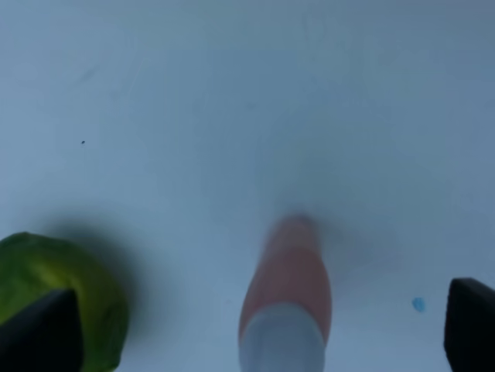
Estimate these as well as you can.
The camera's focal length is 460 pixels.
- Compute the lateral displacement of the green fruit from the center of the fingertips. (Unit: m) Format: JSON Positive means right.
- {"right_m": -0.104}
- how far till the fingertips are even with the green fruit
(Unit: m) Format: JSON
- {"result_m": 0.096}
